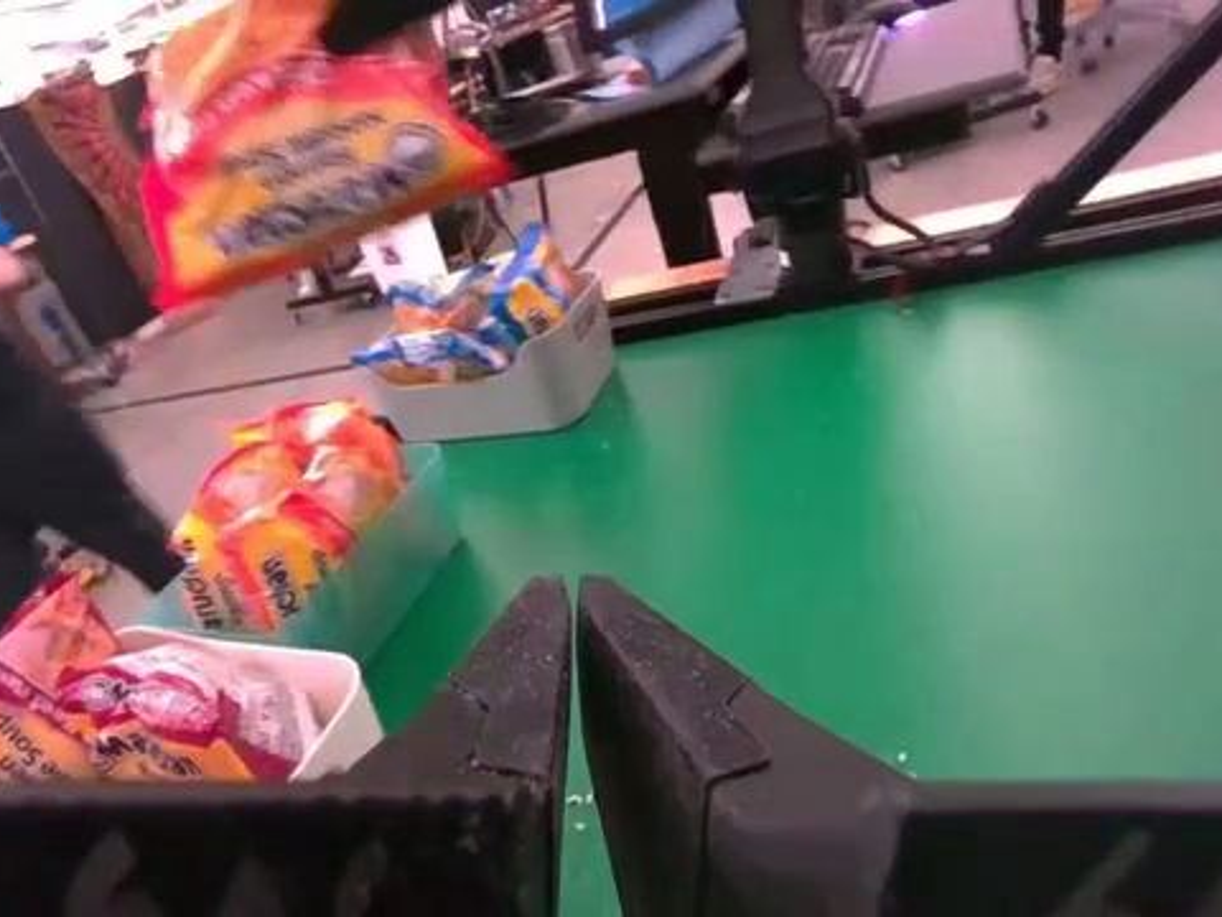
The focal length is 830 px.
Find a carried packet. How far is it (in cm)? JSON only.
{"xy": [286, 154], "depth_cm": 27.4}
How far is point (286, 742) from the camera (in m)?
0.338
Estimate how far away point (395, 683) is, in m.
0.454
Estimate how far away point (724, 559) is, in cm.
44.7
